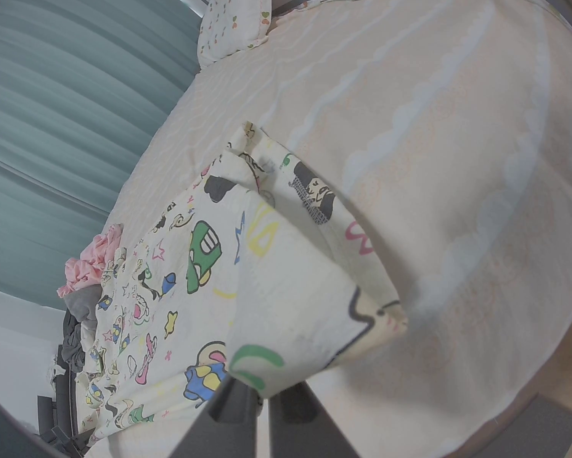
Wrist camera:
How long would a straight line from the spot at pixel (369, 398) to the spot at pixel (103, 244) be in centimeters?
Answer:
72.9
how far behind the spot at pixel (369, 398), depth-wise, is the spot at pixel (332, 201) in centimeters?
Answer:
4.0
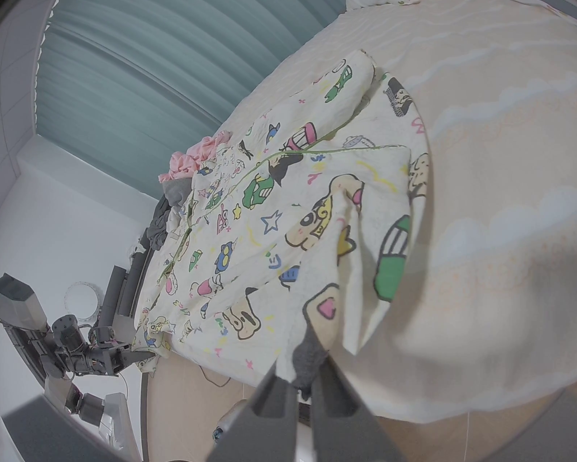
How long would a straight line from the spot at pixel (220, 287) to the spot at pixel (252, 355) be in centimeters?
Answer:
7.4
how far behind the spot at pixel (363, 191), depth-wise, is the spot at pixel (252, 355) in centimeters?
Answer:
2.6
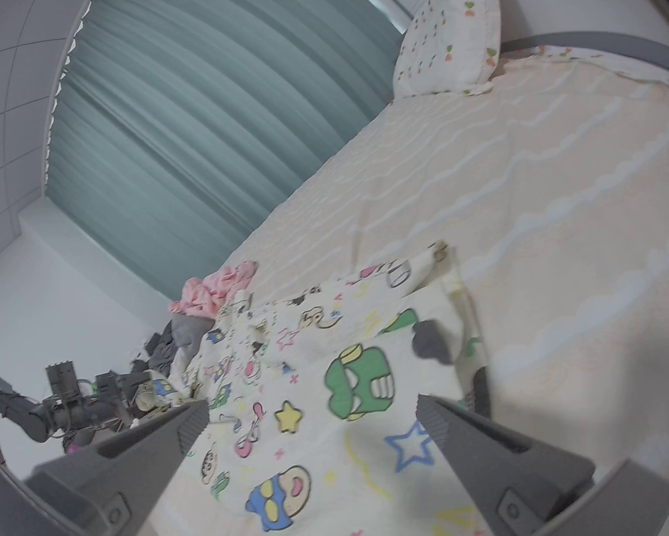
How long would a straight line from the spot at pixel (160, 310) to the spot at pixel (233, 97) be in centimeters?
Answer:
237.6
how far behind the spot at pixel (233, 97), depth-wise, is the spot at pixel (188, 271) in centimeters?
Answer:
88.8
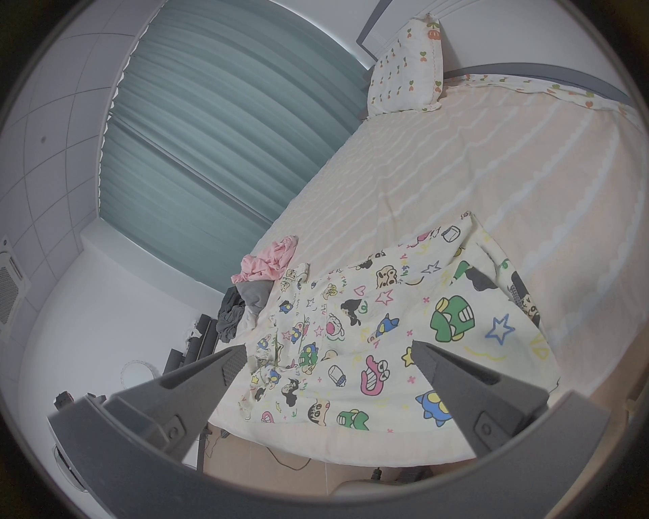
How long would a straight line from the spot at pixel (412, 304) to the spot at pixel (390, 134) be in centimeters?
Answer:
63.9
how far behind the spot at pixel (442, 335), depth-wise, is the spot at pixel (231, 151) in centimeters?
Answer:
117.9
